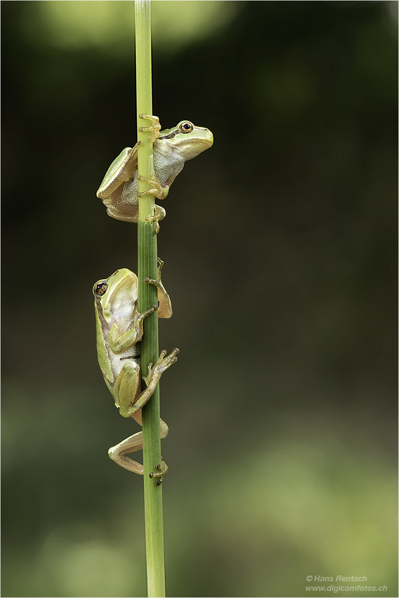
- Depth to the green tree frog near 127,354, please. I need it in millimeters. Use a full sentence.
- The z-distance from the camera to the green tree frog near 127,354 is 198 mm.
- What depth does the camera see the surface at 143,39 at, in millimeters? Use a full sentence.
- Looking through the camera, the surface at 143,39 is about 158 mm away.
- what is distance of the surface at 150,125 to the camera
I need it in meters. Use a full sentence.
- The estimated depth of the surface at 150,125 from the camera is 0.164 m.
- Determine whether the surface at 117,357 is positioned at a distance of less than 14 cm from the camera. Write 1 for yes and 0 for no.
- 0
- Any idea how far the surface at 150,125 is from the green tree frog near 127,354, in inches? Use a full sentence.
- Taking depth into account, the surface at 150,125 and the green tree frog near 127,354 are 2.5 in apart.
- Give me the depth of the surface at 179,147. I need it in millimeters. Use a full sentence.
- The distance between the lens and the surface at 179,147 is 177 mm.
